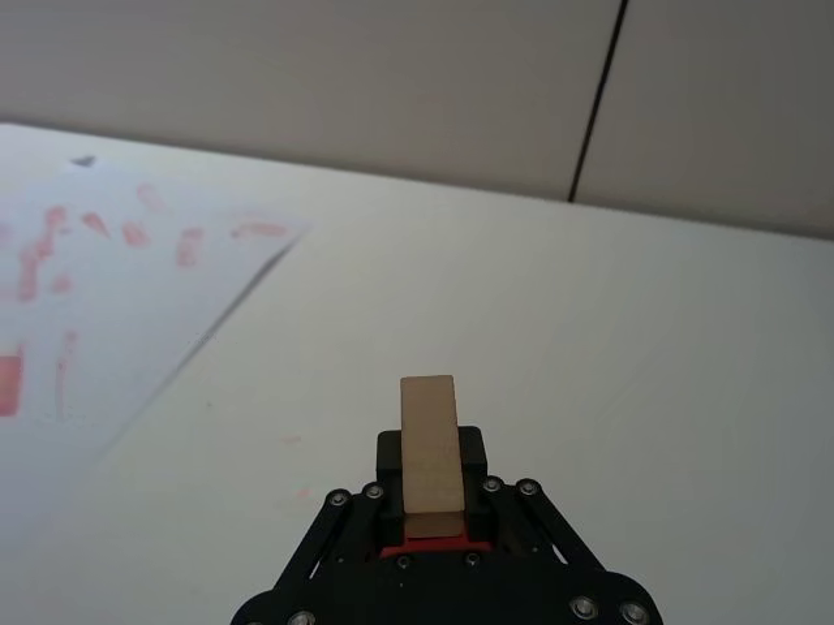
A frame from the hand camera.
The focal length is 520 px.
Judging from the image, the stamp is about 0.048 meters long.
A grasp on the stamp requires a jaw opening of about 0.017 meters.
